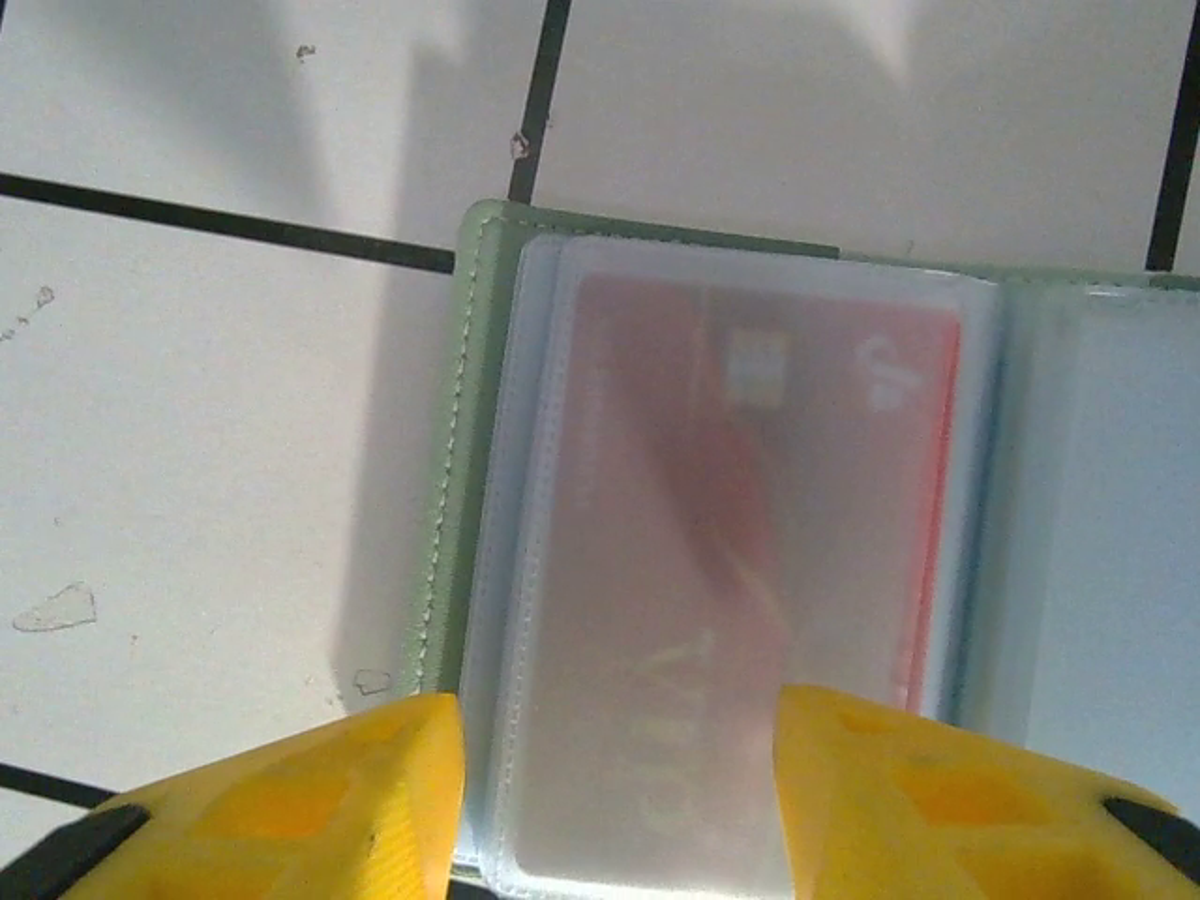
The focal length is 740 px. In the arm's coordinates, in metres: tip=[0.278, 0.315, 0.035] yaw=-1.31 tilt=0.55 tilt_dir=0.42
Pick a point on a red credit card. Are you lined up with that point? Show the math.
Red credit card: pixel (750, 563)
Going straight down, the gripper lands at: (624, 704)
Offset right in the image ≈ 0.019 m
Offset up in the image ≈ 0.020 m
Image right, in the arm's axes = (cos(yaw), sin(yaw)) = (cos(-1.31), sin(-1.31)) = (0.258, -0.966)
Image up, in the arm's axes = (-sin(yaw), cos(yaw)) = (0.966, 0.258)
Move = offset right * image right + offset up * image up = 0.019 * (0.258, -0.966) + 0.020 * (0.966, 0.258) = (0.024, -0.013) m
Target = tip + move = (0.278, 0.315) + (0.024, -0.013) = (0.302, 0.302) m
Distance to move = sqrt(0.024^2 + (-0.013)^2) = 0.027 m
Lined up (within 0.02 m)? 0.027 >= 0.02, so no
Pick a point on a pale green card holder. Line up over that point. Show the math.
Pale green card holder: pixel (450, 469)
Going straight down, the gripper lands at: (624, 704)
Offset right in the image ≈ -0.027 m
Offset up in the image ≈ 0.034 m
Image right, in the arm's axes = (cos(yaw), sin(yaw)) = (cos(-1.31), sin(-1.31)) = (0.258, -0.966)
Image up, in the arm's axes = (-sin(yaw), cos(yaw)) = (0.966, 0.258)
Move = offset right * image right + offset up * image up = -0.027 * (0.258, -0.966) + 0.034 * (0.966, 0.258) = (0.026, 0.035) m
Target = tip + move = (0.278, 0.315) + (0.026, 0.035) = (0.304, 0.350) m
Distance to move = sqrt(0.026^2 + 0.035^2) = 0.044 m
Lined up to begin with (within 0.02 m)? 0.044 >= 0.02, so no
